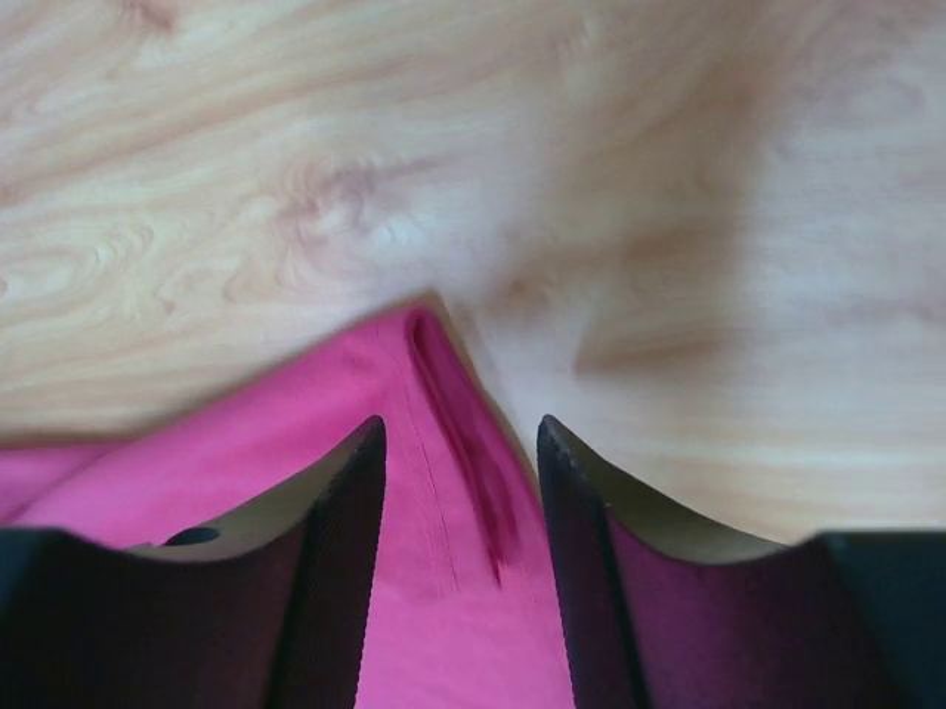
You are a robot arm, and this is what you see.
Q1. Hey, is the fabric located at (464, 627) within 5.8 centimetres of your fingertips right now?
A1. No

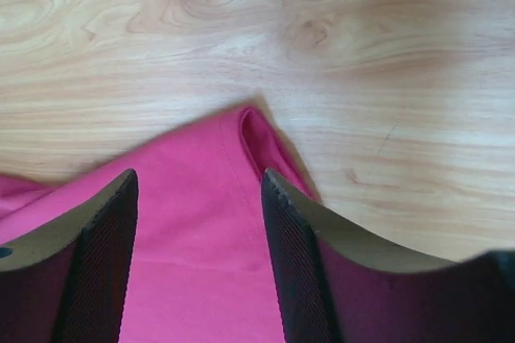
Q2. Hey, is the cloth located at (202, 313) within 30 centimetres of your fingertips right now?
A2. Yes

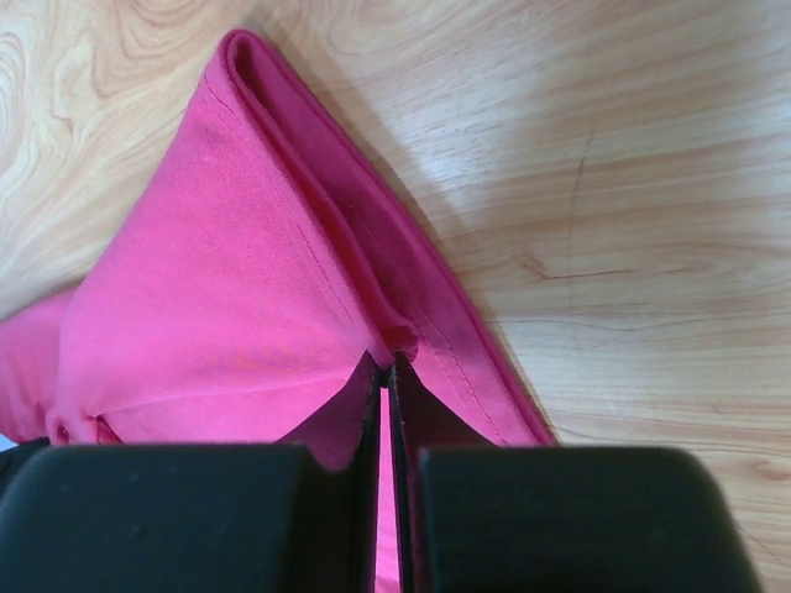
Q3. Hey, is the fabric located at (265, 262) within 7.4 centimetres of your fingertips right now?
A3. Yes

